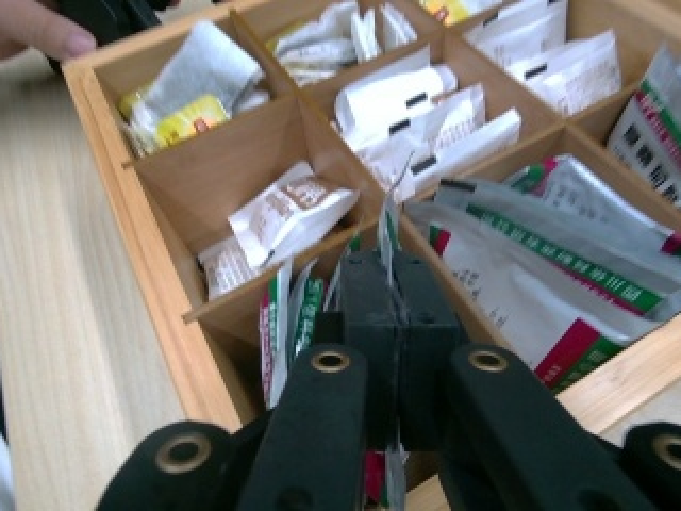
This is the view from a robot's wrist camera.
depth reading for the surface at x=9, y=437 - 19 cm
the surface at x=284, y=356 camera depth - 10 cm
the surface at x=47, y=435 depth value - 19 cm
depth reading for the surface at x=526, y=175 - 15 cm
the surface at x=667, y=86 depth (from camera) - 15 cm
distance camera to the surface at x=603, y=426 - 11 cm
distance from camera to the surface at x=377, y=213 - 16 cm
